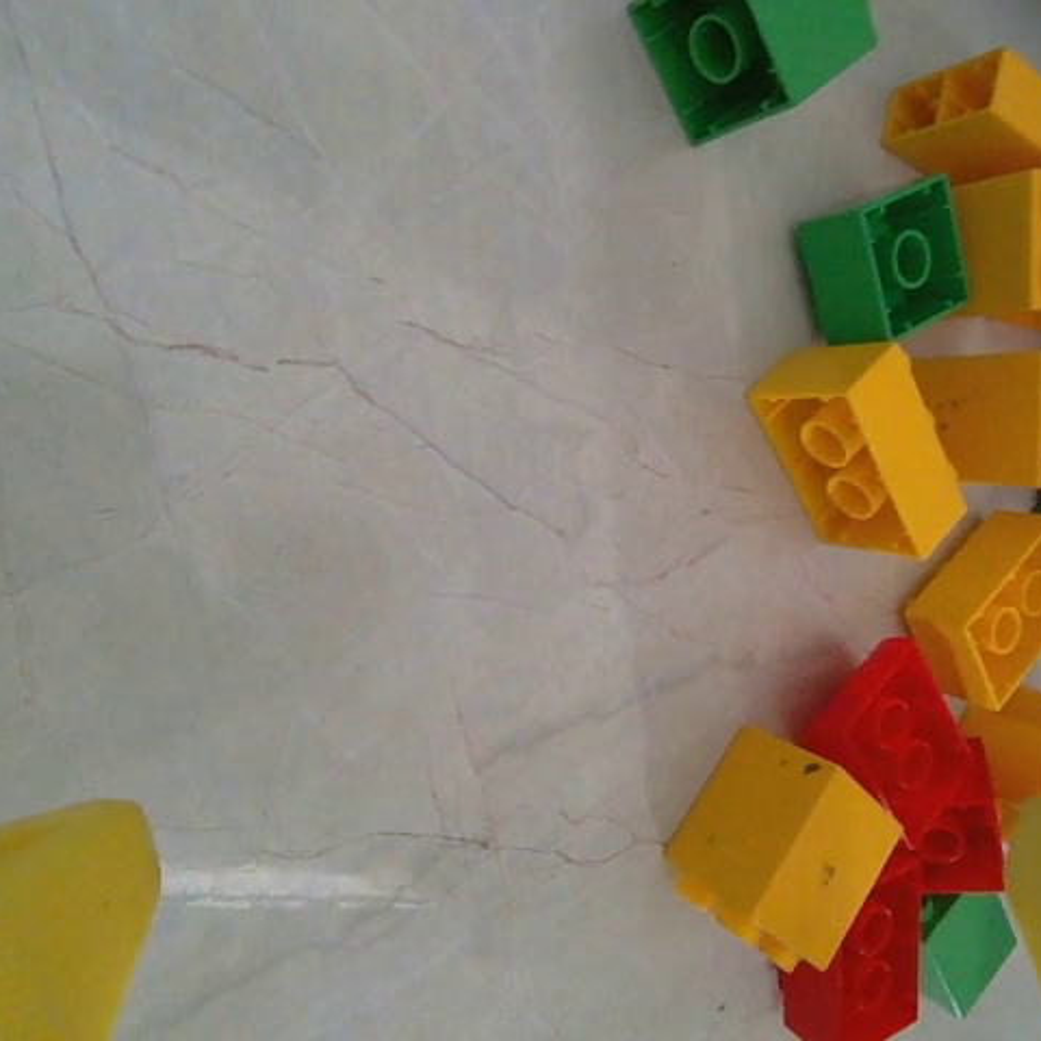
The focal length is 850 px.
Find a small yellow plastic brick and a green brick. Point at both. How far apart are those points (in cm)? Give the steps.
Small yellow plastic brick: at (781, 846), depth ≈ 18.5 cm
Green brick: at (885, 270), depth ≈ 19.5 cm
Gap in the image plane ≈ 13.2 cm
Depth gap = 19.5 − 18.5 = 1.0 cm
Straight-line distance = √(gap in the image plane² + depth gap²) = √(13.2² + 1.0²) = 13.2 cm
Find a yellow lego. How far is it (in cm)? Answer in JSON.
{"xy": [992, 608], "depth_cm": 23.2}
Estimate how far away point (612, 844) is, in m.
0.198
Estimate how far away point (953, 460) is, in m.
0.215
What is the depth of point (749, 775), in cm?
20.3
